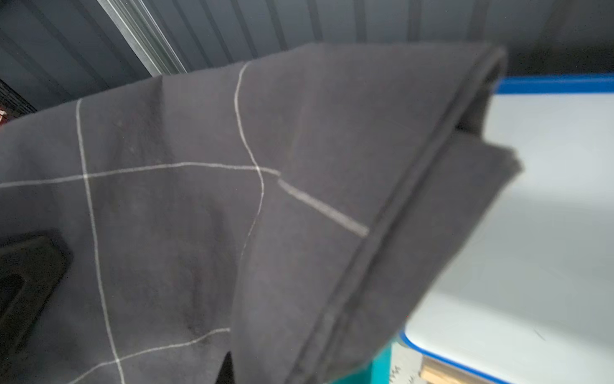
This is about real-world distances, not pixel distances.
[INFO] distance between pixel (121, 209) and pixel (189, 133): 4.0cm.
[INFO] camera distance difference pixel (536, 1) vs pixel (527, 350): 8.3cm.
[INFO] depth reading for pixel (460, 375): 23.6cm.
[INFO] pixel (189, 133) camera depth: 10.4cm.
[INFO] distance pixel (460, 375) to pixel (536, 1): 29.3cm.
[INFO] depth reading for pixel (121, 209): 10.3cm.
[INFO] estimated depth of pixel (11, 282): 8.2cm.
